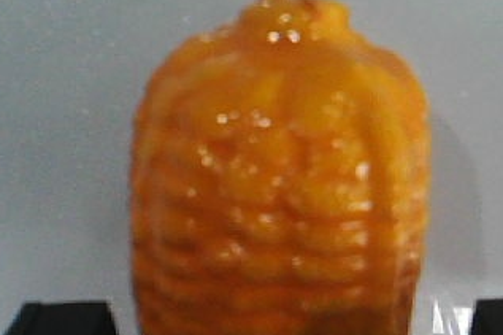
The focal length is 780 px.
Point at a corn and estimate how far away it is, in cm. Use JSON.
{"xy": [281, 172], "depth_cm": 9.3}
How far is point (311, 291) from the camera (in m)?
0.095
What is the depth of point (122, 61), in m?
0.137
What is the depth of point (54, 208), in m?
0.145
